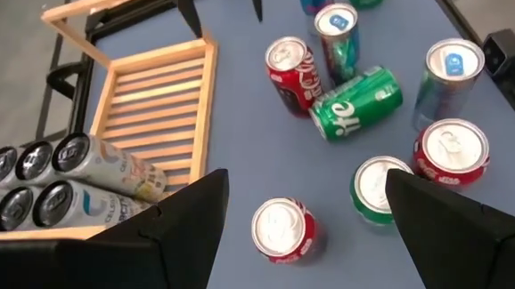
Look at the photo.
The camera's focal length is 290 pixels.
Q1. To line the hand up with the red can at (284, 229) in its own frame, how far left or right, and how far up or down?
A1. Left 0.7 centimeters and down 13.0 centimeters

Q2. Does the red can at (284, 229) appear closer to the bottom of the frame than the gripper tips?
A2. Yes

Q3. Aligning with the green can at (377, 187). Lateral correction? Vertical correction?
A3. Right 8.1 centimeters and down 8.8 centimeters

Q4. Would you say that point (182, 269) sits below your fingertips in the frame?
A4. Yes

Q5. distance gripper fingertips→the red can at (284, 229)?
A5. Around 18.6 centimeters

